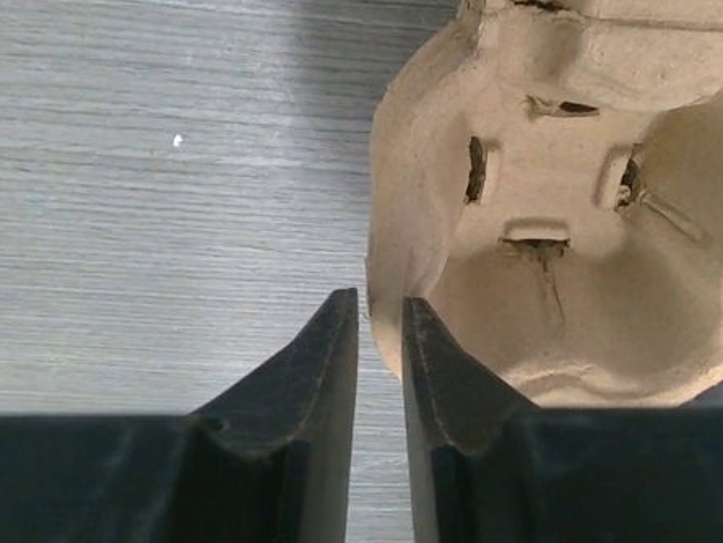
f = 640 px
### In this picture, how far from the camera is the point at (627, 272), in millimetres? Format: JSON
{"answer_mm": 173}

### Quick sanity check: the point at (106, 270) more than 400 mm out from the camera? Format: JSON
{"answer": false}

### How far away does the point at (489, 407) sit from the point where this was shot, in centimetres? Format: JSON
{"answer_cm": 8.1}

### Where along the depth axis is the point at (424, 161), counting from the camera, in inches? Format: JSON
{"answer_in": 5.2}

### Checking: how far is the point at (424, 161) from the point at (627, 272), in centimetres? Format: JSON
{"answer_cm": 7.7}

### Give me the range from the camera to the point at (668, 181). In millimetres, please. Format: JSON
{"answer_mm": 160}

